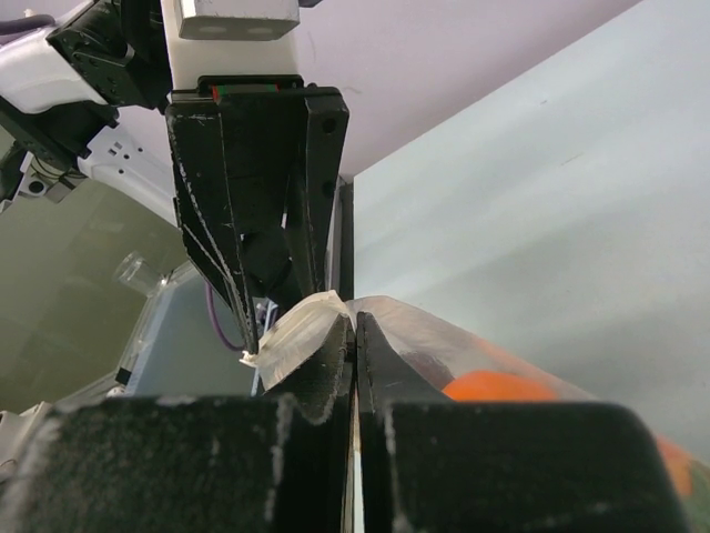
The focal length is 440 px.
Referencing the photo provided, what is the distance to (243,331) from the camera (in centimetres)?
23.8

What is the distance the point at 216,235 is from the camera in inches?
8.54

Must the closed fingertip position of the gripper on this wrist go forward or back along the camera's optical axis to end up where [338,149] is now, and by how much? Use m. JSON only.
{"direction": "forward", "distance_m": 0.077}

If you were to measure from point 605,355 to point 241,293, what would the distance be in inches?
11.66

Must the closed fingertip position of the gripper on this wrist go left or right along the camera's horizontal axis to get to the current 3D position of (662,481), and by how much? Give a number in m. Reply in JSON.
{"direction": "right", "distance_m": 0.023}

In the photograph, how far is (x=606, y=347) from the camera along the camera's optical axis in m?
0.35

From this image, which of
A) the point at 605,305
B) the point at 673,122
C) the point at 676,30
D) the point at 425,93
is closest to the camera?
the point at 605,305

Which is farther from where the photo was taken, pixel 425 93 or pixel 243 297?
pixel 425 93

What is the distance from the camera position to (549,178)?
0.51 metres

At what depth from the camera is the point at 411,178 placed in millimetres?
688

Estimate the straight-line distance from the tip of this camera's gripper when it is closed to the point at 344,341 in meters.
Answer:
0.04

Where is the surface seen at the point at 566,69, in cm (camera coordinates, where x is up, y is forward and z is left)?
(28.6, 61.5, -29.5)

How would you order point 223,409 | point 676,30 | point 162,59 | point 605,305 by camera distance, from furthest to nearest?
point 676,30 → point 605,305 → point 162,59 → point 223,409

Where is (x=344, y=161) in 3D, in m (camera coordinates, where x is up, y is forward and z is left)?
(0.207, 0.837, 0.030)

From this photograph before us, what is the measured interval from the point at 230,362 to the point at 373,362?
0.63 metres

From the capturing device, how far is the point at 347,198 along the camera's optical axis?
77.8 cm

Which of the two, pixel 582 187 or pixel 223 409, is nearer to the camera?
pixel 223 409

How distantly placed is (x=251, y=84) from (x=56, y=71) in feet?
0.80

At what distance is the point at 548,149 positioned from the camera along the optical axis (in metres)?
0.54

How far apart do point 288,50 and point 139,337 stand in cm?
89.6

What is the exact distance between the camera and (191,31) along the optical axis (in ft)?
0.60

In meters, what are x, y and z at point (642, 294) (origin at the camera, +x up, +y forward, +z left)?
(-0.022, 0.363, -0.239)

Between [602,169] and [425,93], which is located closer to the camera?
[602,169]

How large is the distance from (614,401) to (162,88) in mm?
400

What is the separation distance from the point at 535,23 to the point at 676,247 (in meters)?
0.47

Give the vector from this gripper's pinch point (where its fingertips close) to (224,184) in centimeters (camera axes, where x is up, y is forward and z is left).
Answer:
(5.8, 6.2, 6.5)

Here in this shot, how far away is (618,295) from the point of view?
1.229 ft
